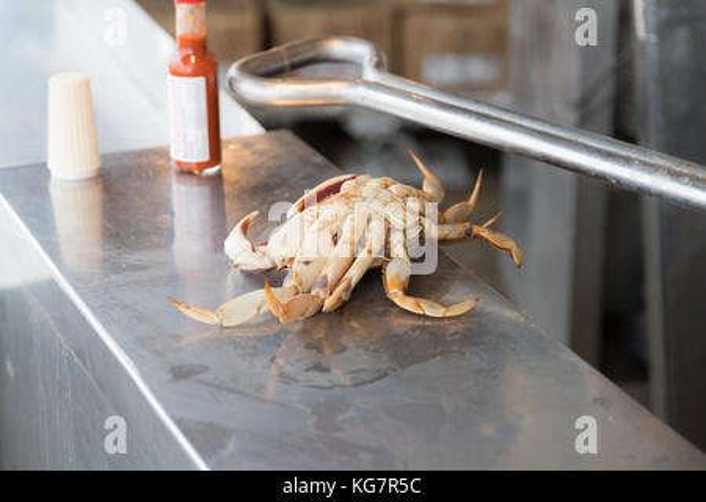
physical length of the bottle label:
7 cm
